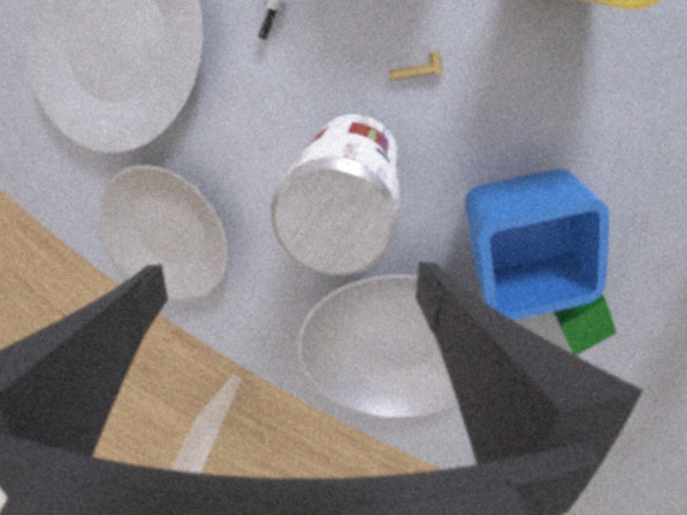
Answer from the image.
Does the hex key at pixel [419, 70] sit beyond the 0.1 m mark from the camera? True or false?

True.

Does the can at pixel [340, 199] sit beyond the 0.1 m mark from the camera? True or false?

True.

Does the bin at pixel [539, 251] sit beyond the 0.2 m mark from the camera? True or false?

True.

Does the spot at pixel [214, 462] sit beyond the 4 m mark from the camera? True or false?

False.

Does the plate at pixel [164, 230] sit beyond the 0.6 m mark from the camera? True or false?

False.

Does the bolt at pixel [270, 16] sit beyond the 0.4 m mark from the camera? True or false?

False.

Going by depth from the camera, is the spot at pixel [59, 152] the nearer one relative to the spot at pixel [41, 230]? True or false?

True.

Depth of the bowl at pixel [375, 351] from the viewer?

0.40 m.

